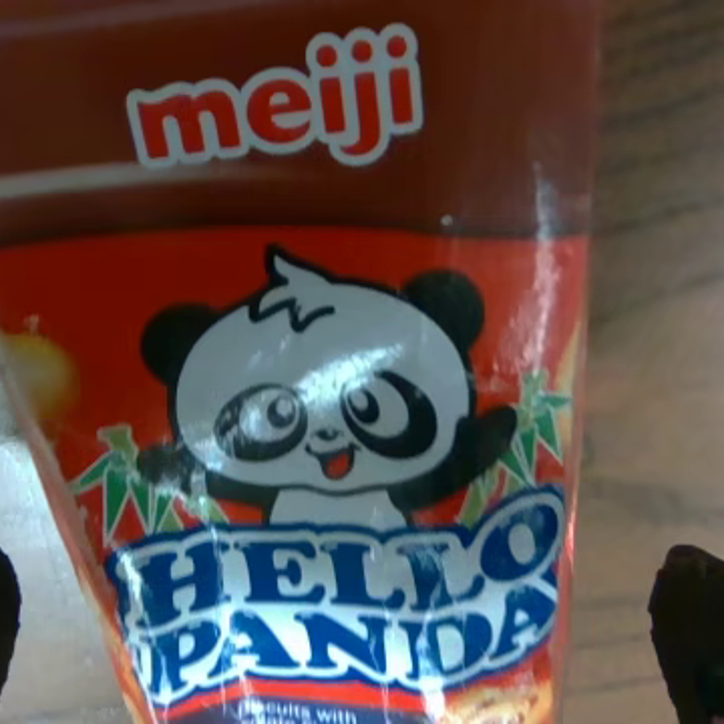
**Question:** Find the depth of the Hello Panda pouch.
**Answer:** 2.1 inches.

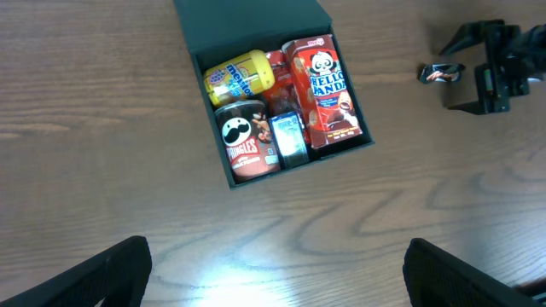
**Question:** Find the depth of the Hello Panda pouch.
**Answer:** 14.2 inches.

